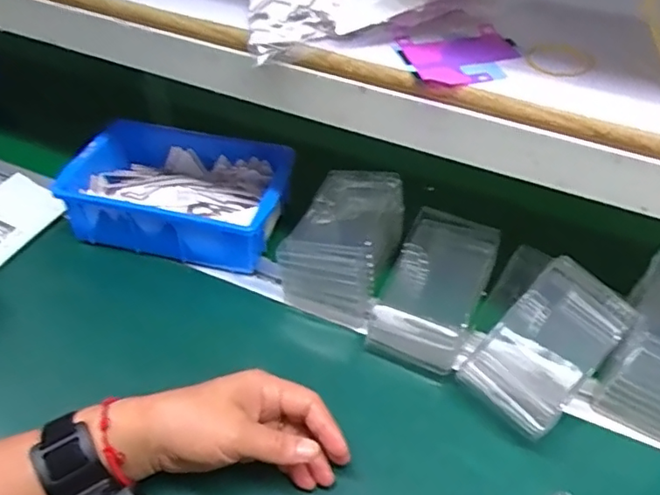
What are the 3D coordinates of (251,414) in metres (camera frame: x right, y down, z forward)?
(-0.051, 0.108, 0.386)

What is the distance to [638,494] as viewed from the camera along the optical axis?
0.42m

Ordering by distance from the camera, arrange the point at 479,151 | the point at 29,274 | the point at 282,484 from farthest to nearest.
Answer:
the point at 479,151
the point at 29,274
the point at 282,484

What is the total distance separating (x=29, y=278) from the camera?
53.9 cm

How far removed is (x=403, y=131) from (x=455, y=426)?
0.893ft

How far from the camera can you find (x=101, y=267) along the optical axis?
1.831ft

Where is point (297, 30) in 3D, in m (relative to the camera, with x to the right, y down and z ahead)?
(-0.021, -0.143, 0.391)

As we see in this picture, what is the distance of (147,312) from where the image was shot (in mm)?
552

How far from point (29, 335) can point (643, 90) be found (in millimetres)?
562

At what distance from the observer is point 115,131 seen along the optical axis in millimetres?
588

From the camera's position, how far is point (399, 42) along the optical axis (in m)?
0.40

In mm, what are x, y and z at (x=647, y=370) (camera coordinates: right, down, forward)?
(222, 86, 407)

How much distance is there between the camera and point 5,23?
0.50 metres

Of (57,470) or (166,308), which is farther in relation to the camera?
(166,308)

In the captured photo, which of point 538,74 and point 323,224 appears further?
point 323,224

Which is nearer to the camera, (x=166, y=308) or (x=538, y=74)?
(x=538, y=74)

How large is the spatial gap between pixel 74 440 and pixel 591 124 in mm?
366

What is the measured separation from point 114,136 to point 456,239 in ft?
1.14

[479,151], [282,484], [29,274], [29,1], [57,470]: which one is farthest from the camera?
[479,151]

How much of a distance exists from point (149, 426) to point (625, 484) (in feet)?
1.11

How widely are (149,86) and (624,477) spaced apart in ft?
1.84

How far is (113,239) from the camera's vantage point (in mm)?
554

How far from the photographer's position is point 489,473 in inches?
16.74
